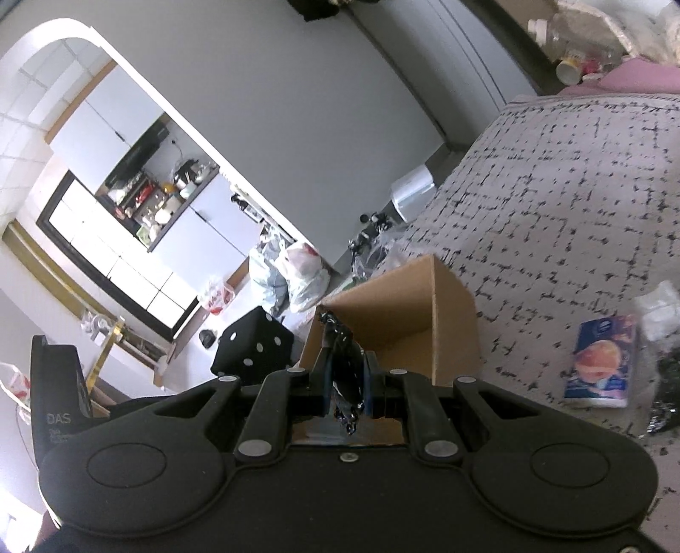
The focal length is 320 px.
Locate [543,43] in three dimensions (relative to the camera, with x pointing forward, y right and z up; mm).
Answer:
(446, 424, 519)

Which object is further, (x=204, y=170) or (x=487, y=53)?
(x=204, y=170)

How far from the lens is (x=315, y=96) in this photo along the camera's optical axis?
1193 millimetres

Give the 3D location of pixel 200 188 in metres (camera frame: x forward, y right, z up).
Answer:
(2.137, -1.120, 0.691)

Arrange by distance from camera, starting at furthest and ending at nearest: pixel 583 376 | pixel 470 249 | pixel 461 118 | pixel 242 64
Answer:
pixel 461 118 > pixel 242 64 > pixel 470 249 > pixel 583 376

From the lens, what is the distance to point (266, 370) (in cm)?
117.1

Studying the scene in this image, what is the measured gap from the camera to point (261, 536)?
34mm

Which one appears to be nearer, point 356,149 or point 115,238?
point 356,149

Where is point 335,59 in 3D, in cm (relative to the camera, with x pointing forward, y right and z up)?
(116.9, -6.3, 98.6)

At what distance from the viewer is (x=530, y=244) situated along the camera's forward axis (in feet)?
1.031

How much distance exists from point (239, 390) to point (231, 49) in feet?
4.551

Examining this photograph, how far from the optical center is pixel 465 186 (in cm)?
45.2

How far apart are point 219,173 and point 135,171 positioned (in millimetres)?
874

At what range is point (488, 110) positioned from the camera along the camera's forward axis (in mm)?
1133

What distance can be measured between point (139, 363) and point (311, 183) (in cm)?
231.3

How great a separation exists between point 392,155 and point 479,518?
153.8 centimetres

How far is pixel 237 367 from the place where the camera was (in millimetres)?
1150

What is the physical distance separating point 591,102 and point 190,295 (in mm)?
3106

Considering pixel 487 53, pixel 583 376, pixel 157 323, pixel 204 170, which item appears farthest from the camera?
pixel 157 323

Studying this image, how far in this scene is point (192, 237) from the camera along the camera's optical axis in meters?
2.219

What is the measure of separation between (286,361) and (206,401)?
1.239 m

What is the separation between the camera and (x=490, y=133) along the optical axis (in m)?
0.496

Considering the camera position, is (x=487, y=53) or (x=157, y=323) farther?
(x=157, y=323)
